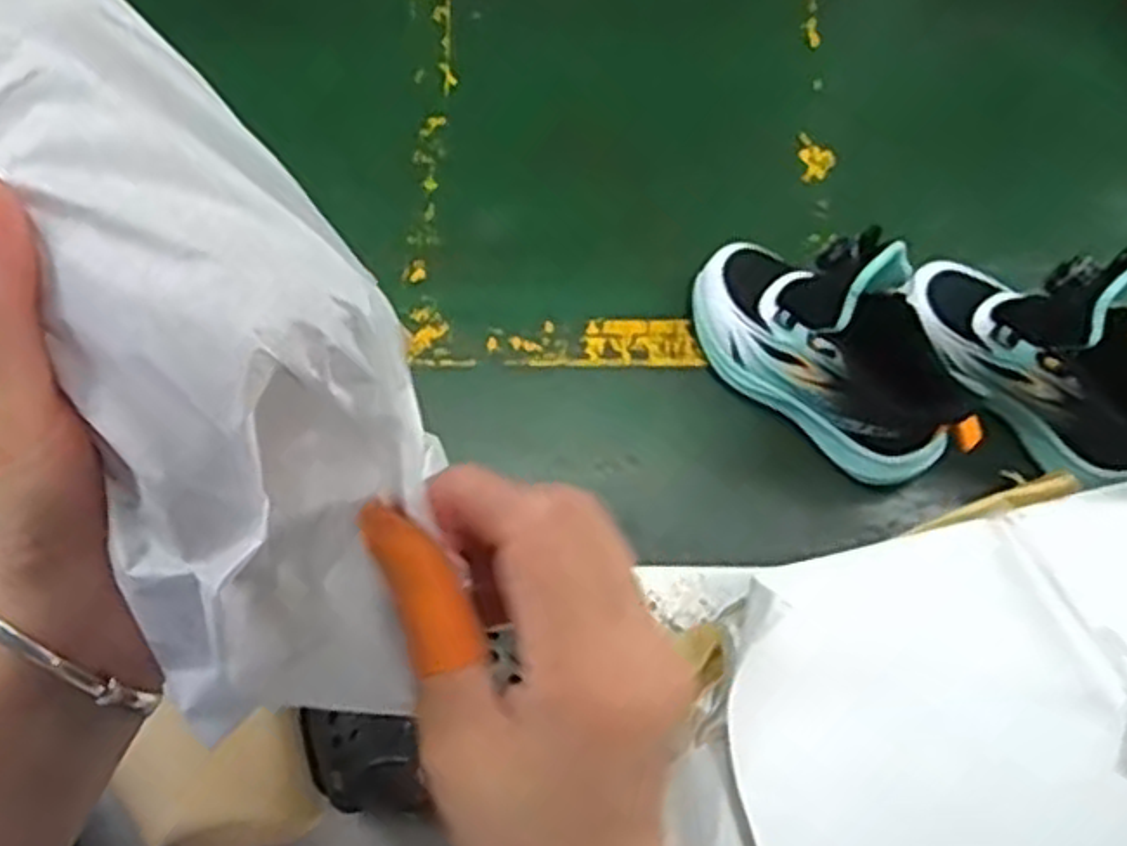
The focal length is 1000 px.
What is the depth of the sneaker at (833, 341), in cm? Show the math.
Edges: (767, 249), (875, 488)
Real span parallel to the image plane ≈ 16.9 cm
Span in the image = √((875 - 767)² + (488 - 249)²) = 262 px
Distance = focal length × real span / span in the image = 1000 × 16.9 / 262 = 64.5 cm
